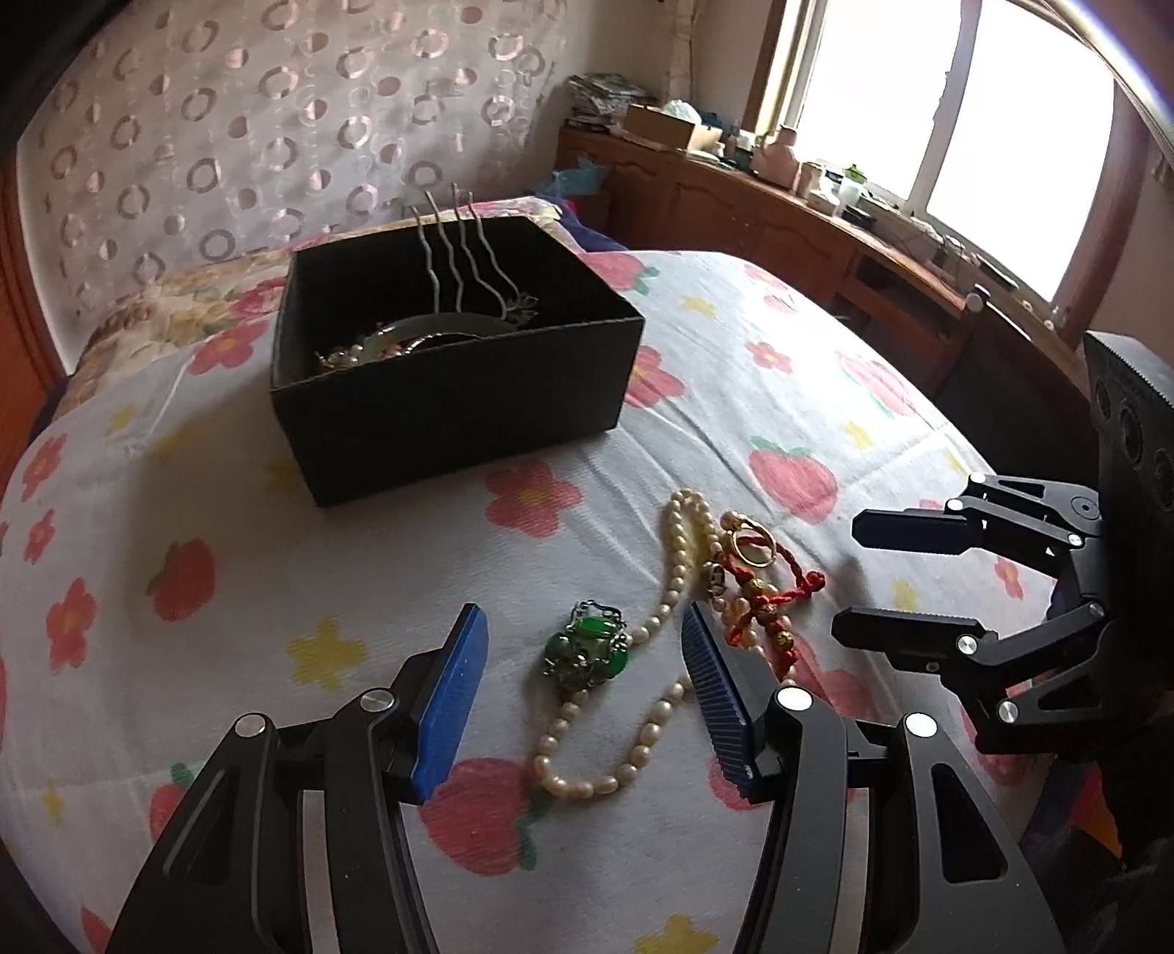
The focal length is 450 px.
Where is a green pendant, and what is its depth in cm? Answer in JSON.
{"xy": [588, 646], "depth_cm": 12.5}
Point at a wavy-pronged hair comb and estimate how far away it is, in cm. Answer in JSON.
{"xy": [469, 257], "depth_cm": 20.5}
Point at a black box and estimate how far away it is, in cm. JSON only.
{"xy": [445, 380], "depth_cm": 13.1}
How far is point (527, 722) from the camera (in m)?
0.116
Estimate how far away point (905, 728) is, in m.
0.059
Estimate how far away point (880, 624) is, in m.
0.121
